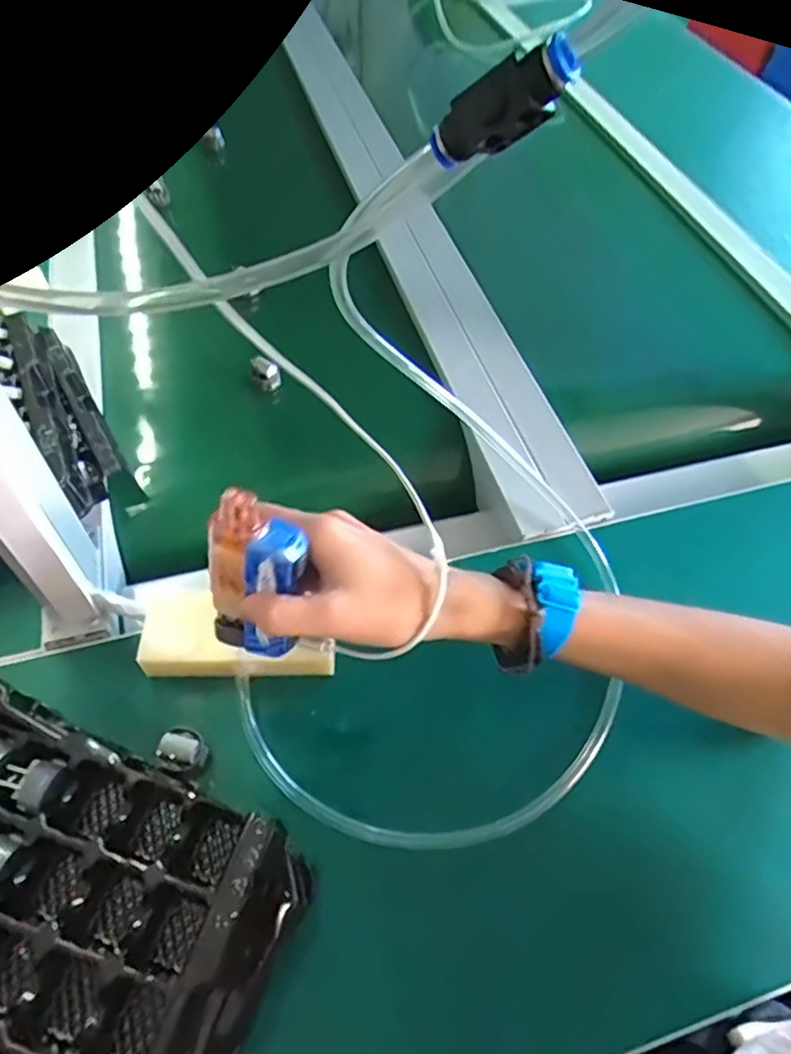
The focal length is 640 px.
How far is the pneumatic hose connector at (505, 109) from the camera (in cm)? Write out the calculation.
Opposite edges: (434, 154), (574, 54)
True span ≈ 5.3 cm
Span in the image = sqrt((574 - 434)^2 + (154 - 54)^2) = 172 px
Depth = focal length * true span / span in the image = 640 * 5.3 / 172 = 19.7 cm
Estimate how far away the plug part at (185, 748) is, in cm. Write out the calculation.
Opposite edges: (155, 751), (209, 751)
True span ≈ 3.2 cm
Span in the image = 209 - 155 = 54 px
Depth = focal length * true span / span in the image = 640 * 3.2 / 54 = 37.9 cm
